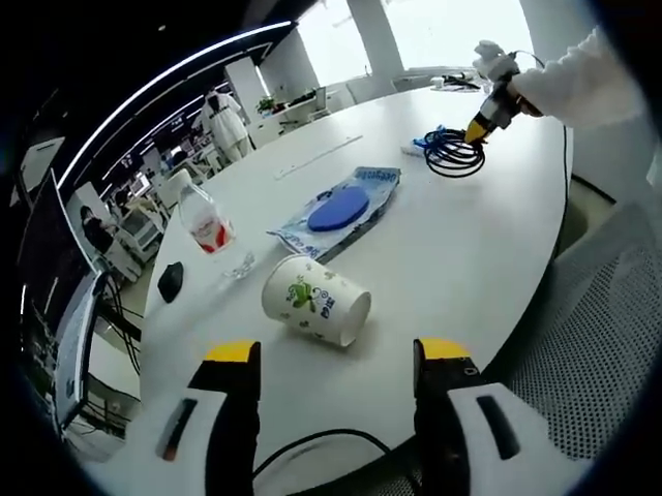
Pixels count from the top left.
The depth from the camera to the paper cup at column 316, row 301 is 16.9 cm.
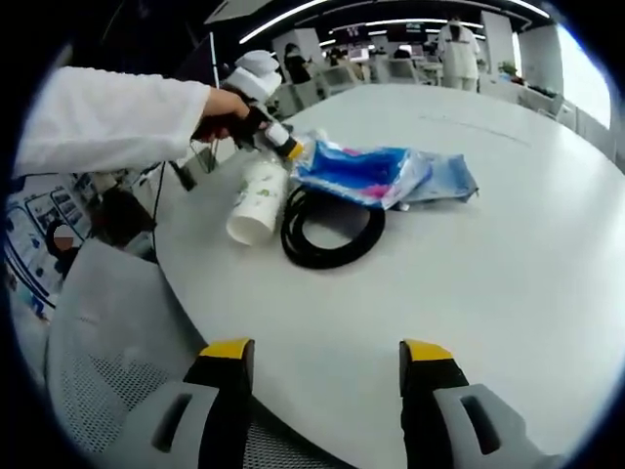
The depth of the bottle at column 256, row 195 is 20.6 cm.
